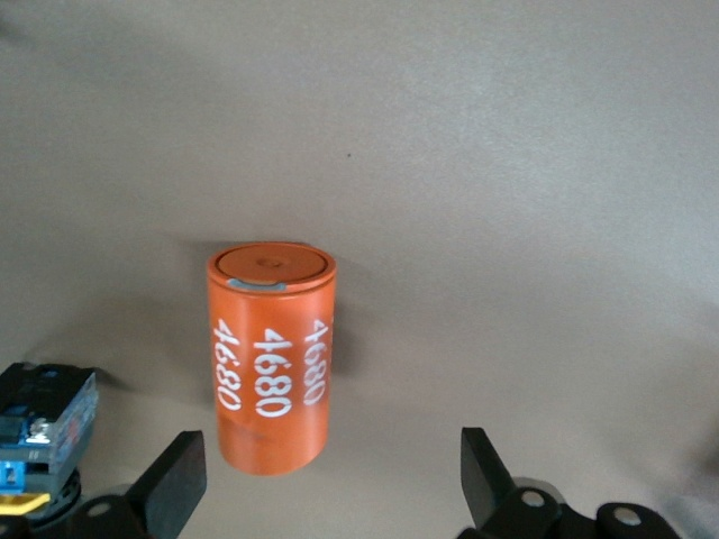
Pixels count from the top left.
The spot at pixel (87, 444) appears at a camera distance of 18.6 centimeters.
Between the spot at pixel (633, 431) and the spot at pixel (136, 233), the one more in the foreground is the spot at pixel (136, 233).
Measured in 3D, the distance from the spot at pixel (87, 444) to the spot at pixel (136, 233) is 9.8 centimeters.
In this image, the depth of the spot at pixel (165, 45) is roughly 14.3 centimeters.
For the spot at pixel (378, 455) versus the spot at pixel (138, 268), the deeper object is the spot at pixel (378, 455).
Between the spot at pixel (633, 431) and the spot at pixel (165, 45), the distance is 30.5 centimeters.
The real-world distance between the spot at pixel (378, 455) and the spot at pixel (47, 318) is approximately 16.4 centimeters.
